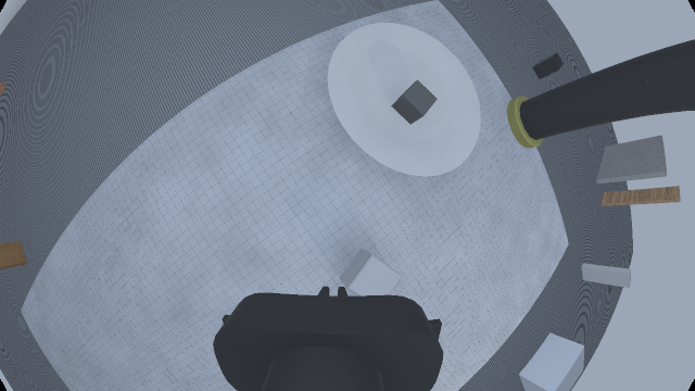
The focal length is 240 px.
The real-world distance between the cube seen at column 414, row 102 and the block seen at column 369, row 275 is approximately eighteen centimetres.
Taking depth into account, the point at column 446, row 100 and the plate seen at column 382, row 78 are nine centimetres apart.
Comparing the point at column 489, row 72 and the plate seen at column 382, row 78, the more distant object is the point at column 489, row 72.
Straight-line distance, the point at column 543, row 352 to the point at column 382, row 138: two hundred thirty-nine centimetres.
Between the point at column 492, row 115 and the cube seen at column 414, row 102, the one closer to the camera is the cube seen at column 414, row 102.
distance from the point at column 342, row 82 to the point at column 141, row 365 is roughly forty-three centimetres
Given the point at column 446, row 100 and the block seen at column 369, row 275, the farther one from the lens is the point at column 446, row 100.
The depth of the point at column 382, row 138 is twenty-six centimetres.
